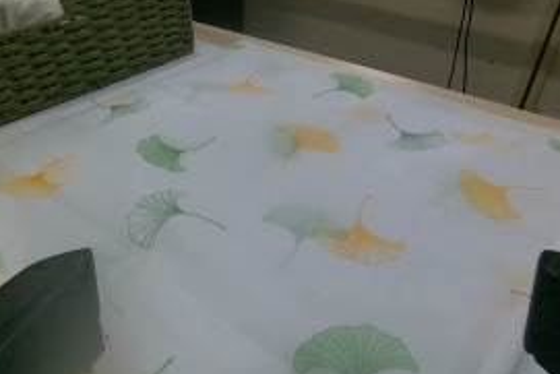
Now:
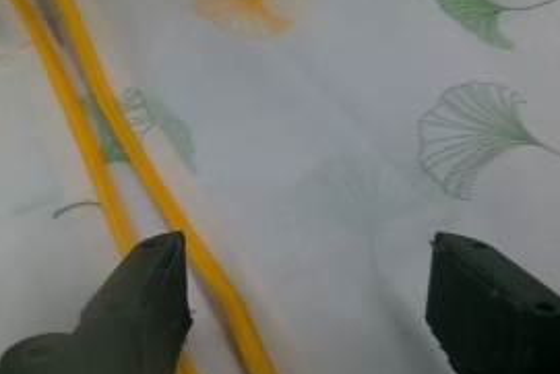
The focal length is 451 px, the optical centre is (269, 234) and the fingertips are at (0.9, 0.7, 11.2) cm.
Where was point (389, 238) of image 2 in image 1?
[111, 276]
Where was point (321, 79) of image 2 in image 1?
[77, 210]
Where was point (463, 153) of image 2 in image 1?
[149, 226]
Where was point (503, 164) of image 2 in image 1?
[168, 226]
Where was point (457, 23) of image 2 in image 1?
[152, 164]
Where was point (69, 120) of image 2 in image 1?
out of view
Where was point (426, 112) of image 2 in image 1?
[130, 212]
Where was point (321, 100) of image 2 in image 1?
[77, 220]
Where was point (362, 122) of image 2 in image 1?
[98, 225]
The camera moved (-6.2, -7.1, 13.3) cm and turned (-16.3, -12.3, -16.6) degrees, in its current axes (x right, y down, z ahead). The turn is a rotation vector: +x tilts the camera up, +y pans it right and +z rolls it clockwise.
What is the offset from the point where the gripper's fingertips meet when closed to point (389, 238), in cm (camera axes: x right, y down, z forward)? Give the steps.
Match in image 1: (111, 276)
Lens distortion: small
With the camera's turn undone = (111, 276) rotated by (16.3, 12.3, 16.6) degrees = (223, 116)
Parallax in x = 223 - 389 = -166 px
Pixels from centre = 223 - 269 = -46 px
Depth = (focal length · move right - pixels from centre · move ahead) / parallax = (451 · (-6.2) - (-46) · 13.3) / (-166) = (-2796.2 - (-611.8)) / (-166) = -2184.4 / (-166) = 13.2 cm
Right of the camera = (x - centre x) · depth / focal length = (389 - 269) · 13.2 / 451 = 3.5 cm
Down from the camera = (y - centre y) · depth / focal length = (238 - 234) · 13.2 / 451 = 0.1 cm
Offset = (right, down, depth) - fingertips = (3.5, 0.1, 13.2) - (0.9, 0.7, 11.2) = (2.6, -0.6, 2.0) cm
Would the fingertips close on that exact spot? no
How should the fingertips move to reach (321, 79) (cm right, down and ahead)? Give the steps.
Match in image 1: (77, 210)
Lens distortion: small
With the camera's turn undone = (77, 210) rotated by (16.3, 12.3, 16.6) degrees = (206, 41)
Parallax in x = 206 - 321 = -115 px
Pixels from centre = 206 - 269 = -63 px
Depth = (focal length · move right - pixels from centre · move ahead) / parallax = (451 · (-6.2) - (-63) · 13.3) / (-115) = (-2796.2 - (-837.9)) / (-115) = -1958.3 / (-115) = 17.0 cm
Right of the camera = (x - centre x) · depth / focal length = (321 - 269) · 17.0 / 451 = 2.0 cm
Down from the camera = (y - centre y) · depth / focal length = (79 - 234) · 17.0 / 451 = -5.8 cm
Offset = (right, down, depth) - fingertips = (2.0, -5.8, 17.0) - (0.9, 0.7, 11.2) = (1.1, -6.5, 5.8) cm
Would the fingertips close on that exact spot? no
